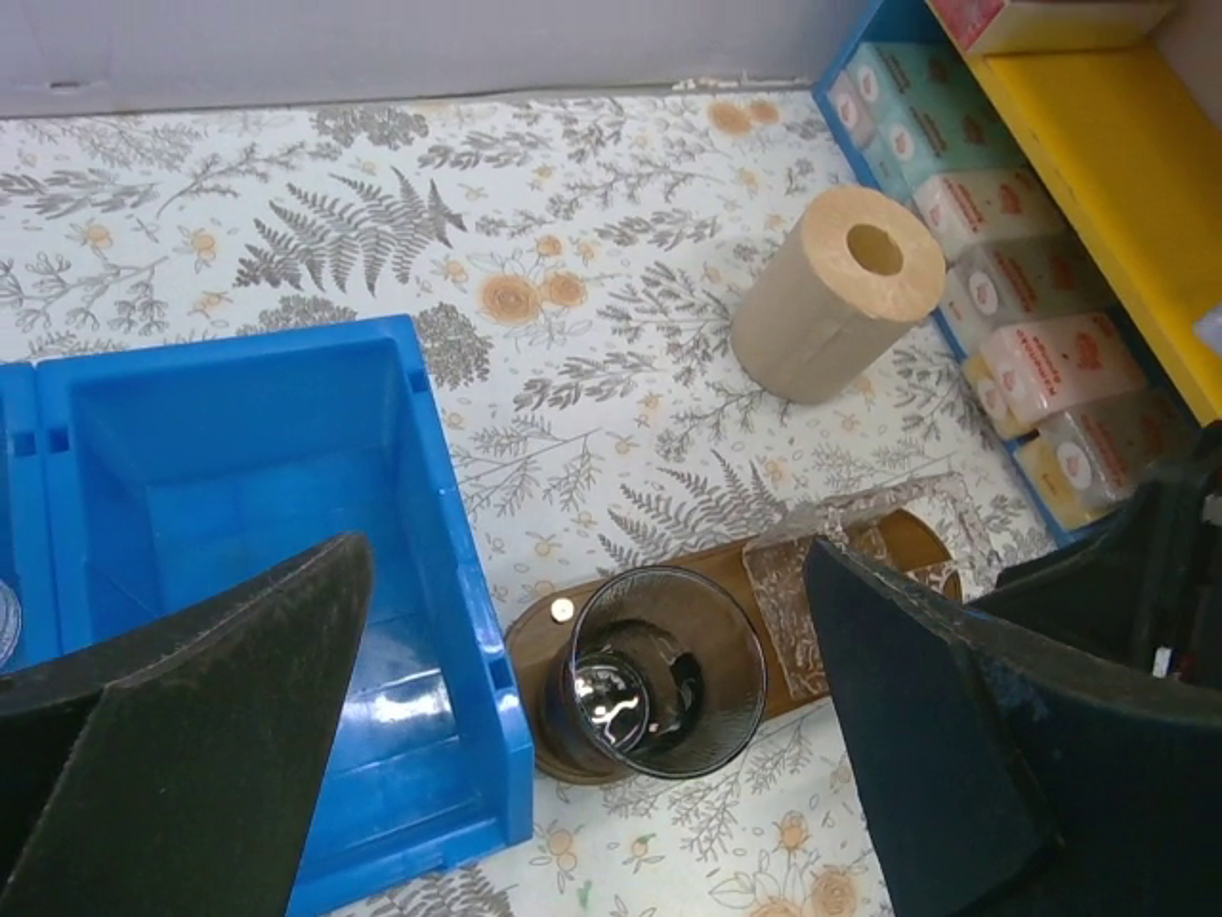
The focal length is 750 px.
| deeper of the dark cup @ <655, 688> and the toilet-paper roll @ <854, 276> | toilet-paper roll |
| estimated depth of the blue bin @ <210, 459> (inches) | 15.2 |
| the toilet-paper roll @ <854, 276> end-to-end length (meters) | 0.146 |
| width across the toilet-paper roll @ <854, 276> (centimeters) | 9.1 |
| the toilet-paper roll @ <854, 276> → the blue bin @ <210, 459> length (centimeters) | 37.9 |
